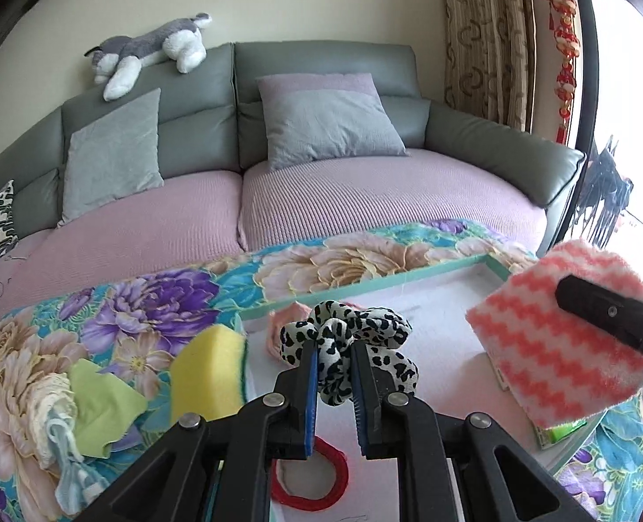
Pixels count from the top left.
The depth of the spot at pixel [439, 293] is 27.1 cm.
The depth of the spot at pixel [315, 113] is 67.6 cm.
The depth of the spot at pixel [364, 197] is 49.5 cm.
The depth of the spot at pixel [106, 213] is 52.4 cm.
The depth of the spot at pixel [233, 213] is 54.4 cm.
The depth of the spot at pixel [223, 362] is 15.9 cm.
